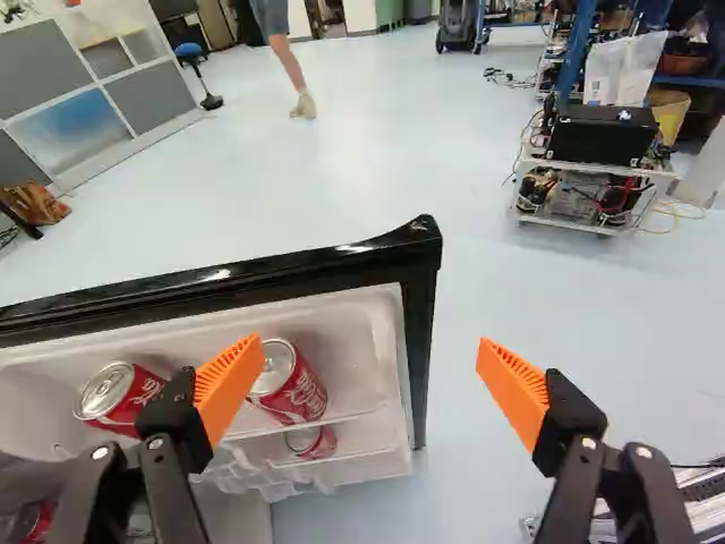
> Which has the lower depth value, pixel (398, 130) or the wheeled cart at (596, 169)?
The wheeled cart at (596, 169) is the nearer one.
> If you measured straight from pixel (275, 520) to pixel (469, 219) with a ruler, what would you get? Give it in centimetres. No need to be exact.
Approximately 144 centimetres.
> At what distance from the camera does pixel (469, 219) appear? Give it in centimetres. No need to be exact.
Close to 144 centimetres.
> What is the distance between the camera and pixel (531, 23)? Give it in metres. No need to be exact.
Roughly 3.11 metres.
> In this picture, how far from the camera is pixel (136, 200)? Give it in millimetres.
Close to 2172 millimetres.
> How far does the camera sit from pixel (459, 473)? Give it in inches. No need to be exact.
Depth: 29 inches.
